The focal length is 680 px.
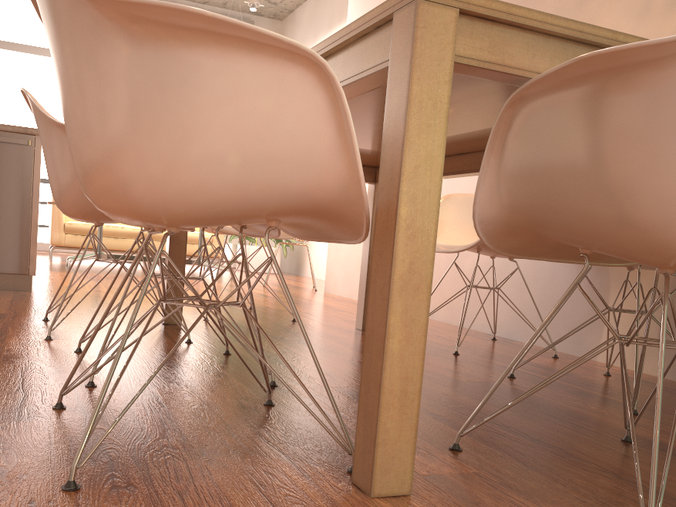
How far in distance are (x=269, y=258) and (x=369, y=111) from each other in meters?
0.84

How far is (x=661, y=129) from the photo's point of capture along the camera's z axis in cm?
103

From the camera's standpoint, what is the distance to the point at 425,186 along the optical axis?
1.09 m

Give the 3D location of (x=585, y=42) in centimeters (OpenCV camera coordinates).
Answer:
(43, -36, 122)

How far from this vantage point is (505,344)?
323cm

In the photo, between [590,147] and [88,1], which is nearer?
[88,1]

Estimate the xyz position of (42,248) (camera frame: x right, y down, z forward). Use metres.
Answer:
(-3.71, -0.06, 8.45)

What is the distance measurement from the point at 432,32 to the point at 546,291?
2399mm

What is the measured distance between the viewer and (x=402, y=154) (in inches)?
42.1

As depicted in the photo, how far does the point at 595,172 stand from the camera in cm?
112

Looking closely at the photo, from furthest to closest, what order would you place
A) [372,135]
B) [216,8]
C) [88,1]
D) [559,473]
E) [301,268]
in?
[216,8]
[301,268]
[372,135]
[559,473]
[88,1]

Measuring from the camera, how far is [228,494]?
1.04 metres

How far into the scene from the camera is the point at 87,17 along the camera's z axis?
1.04 meters

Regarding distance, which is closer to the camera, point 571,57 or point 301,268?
point 571,57

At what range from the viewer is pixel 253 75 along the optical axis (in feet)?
3.48

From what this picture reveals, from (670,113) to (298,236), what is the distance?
80cm

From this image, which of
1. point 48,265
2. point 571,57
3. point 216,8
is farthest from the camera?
point 216,8

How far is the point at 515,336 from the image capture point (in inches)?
135

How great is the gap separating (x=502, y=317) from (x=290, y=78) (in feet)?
8.87

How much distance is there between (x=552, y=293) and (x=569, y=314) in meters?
0.15

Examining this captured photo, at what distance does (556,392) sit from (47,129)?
1909mm

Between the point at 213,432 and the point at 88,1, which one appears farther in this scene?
the point at 213,432

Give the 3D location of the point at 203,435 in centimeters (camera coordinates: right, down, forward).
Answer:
(-27, 37, 133)
